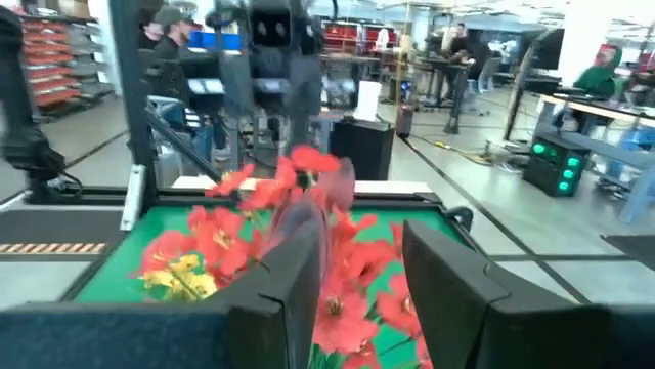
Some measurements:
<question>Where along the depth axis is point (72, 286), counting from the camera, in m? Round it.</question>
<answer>0.54</answer>
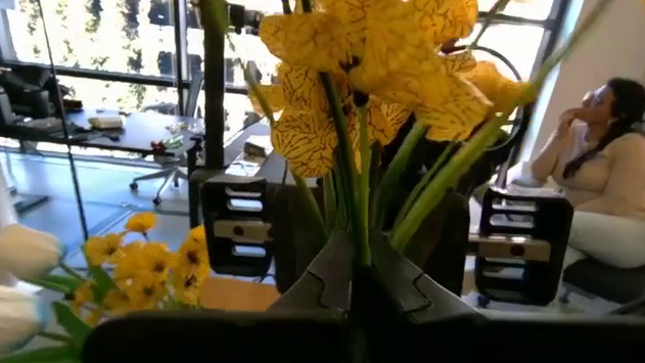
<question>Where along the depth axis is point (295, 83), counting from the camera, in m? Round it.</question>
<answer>0.10</answer>
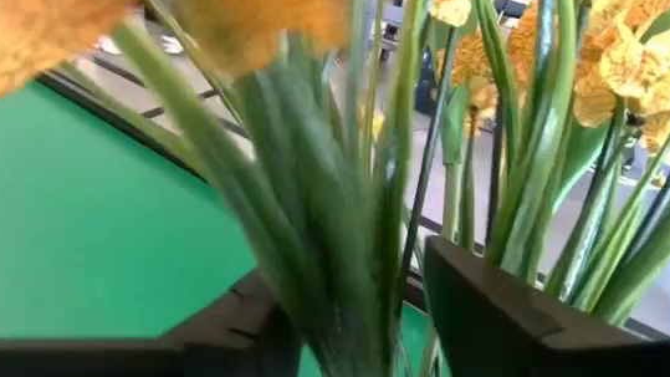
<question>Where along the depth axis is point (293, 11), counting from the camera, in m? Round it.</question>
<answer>0.07</answer>
